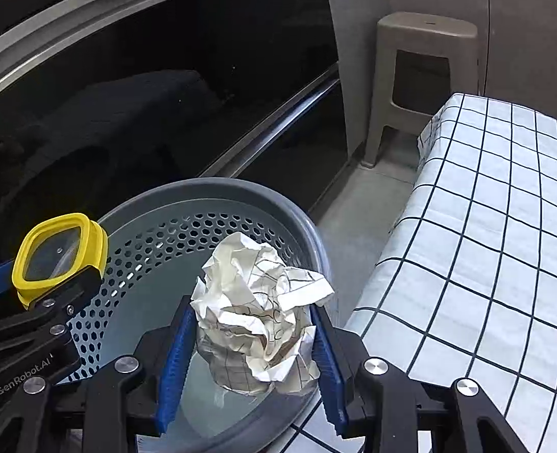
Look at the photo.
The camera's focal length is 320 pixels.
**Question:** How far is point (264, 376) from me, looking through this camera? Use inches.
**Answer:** 3.5 in

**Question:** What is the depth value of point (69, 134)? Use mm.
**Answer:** 261 mm

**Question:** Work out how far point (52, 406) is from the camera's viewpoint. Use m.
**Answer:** 0.054 m

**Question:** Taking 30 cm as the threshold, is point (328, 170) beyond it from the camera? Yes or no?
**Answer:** yes

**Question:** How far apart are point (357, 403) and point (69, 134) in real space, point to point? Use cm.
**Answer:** 33.5 cm

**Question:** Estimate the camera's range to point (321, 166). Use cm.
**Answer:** 75.2 cm

